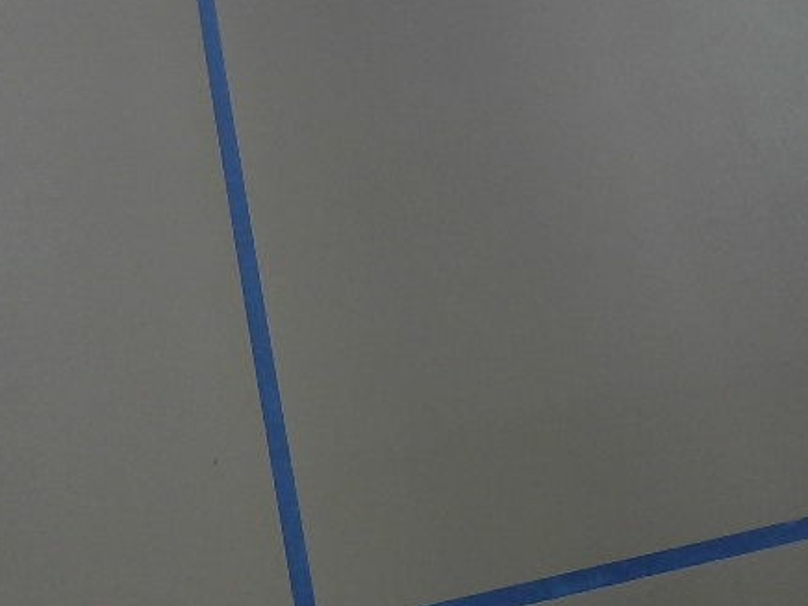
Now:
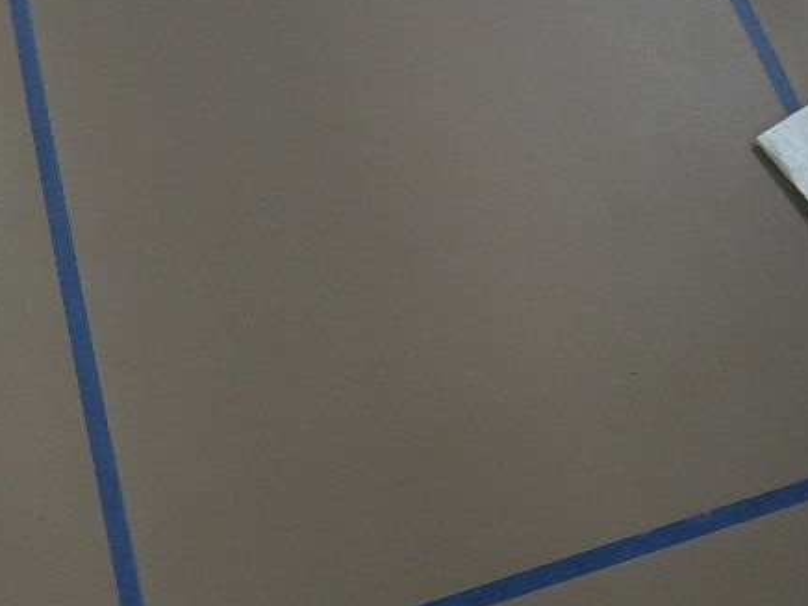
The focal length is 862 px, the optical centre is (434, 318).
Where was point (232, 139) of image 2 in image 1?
[399, 114]
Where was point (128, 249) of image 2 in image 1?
[299, 214]
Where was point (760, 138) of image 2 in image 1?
out of view
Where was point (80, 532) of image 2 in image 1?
[249, 478]
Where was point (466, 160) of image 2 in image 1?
[626, 143]
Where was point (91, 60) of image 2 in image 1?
[268, 32]
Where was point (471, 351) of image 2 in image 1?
[625, 330]
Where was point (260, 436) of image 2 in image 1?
[419, 399]
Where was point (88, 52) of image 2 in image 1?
[265, 25]
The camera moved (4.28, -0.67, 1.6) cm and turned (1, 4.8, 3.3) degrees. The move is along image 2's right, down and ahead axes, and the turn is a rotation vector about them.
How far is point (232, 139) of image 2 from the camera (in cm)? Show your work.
Same point in image 1: (399, 114)
Lens distortion: small
Without the rotation = (399, 114) rotated by (-1, -4.8, -3.3) degrees = (315, 133)
Shift in x = 315 - 232 = 83 px
Pixels from centre = 315 - 434 = -119 px
Depth = (focal length * move right - pixels from centre * move ahead) / shift = (862 * 4.28 - (-119) * 1.6) / 83 = (3689.36 - (-190.4)) / 83 = 3879.76 / 83 = 46.7 cm
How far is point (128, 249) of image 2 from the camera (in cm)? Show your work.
Same point in image 1: (299, 214)
Lens distortion: small
Without the rotation = (299, 214) rotated by (-1, -4.8, -3.3) degrees = (219, 238)
Shift in x = 219 - 128 = 91 px
Pixels from centre = 219 - 434 = -215 px
Depth = (focal length * move right - pixels from centre * move ahead) / shift = (862 * 4.28 - (-215) * 1.6) / 91 = (3689.36 - (-344)) / 91 = 4033.36 / 91 = 44.3 cm
